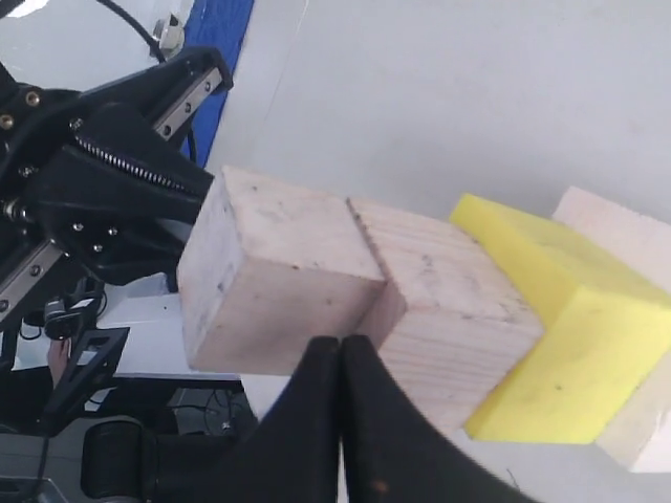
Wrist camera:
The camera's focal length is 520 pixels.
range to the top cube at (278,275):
122 millimeters.
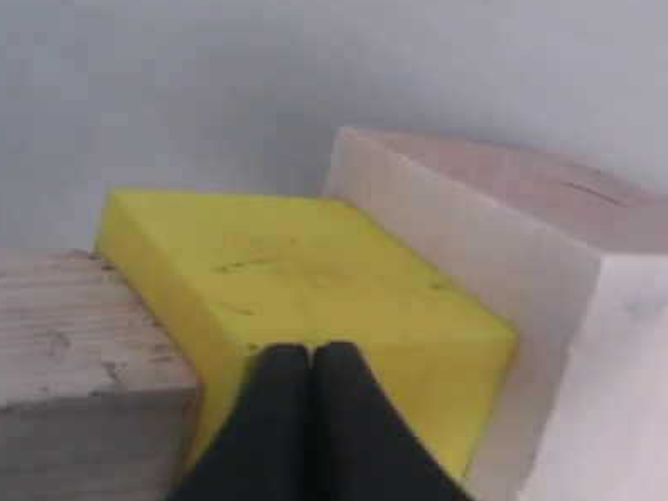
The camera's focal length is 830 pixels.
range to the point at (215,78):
412 millimeters.
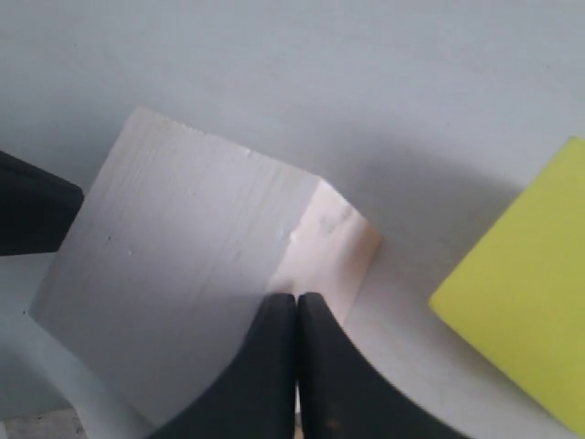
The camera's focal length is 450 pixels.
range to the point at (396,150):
201 millimeters.
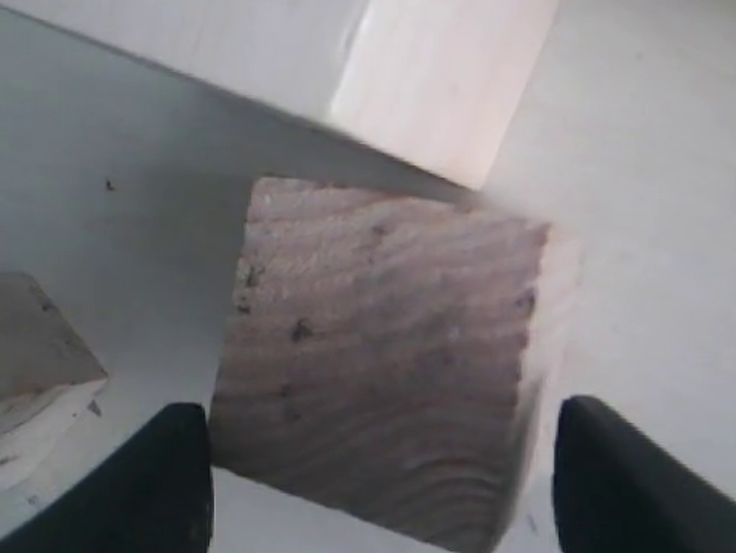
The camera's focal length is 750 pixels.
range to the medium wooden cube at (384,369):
113 millimeters.
